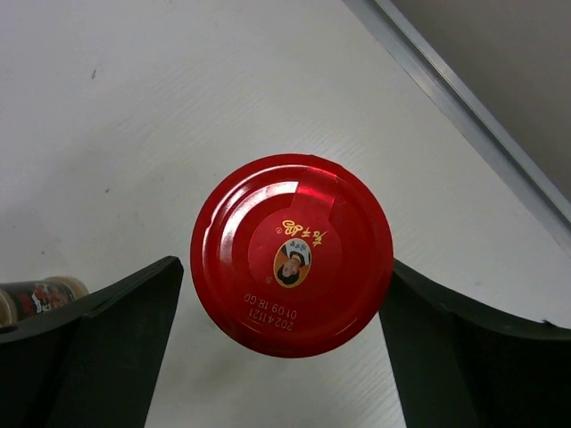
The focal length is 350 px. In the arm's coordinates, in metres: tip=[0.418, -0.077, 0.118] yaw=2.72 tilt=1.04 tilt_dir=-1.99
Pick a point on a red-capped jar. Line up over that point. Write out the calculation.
Red-capped jar: at (292, 242)
Spot straight below the gripper: (275, 262)
Error right in the picture ≈ 0.007 m
Error up in the picture ≈ 0.004 m
Picture right, in the arm's axes = (cos(yaw), sin(yaw)) = (cos(2.72), sin(2.72)) = (-0.912, 0.409)
Picture up, in the arm's axes = (-sin(yaw), cos(yaw)) = (-0.409, -0.912)
Move = error right * picture right + error up * picture up = 0.007 * (-0.912, 0.409) + 0.004 * (-0.409, -0.912) = (-0.008, -0.001) m
New position = tip + move = (0.418, -0.077) + (-0.008, -0.001) = (0.410, -0.078) m
Distance to move = sqrt((-0.008)^2 + (-0.001)^2) = 0.008 m
Lined up before the move (within 0.02 m)? 0.008 < 0.02, so yes
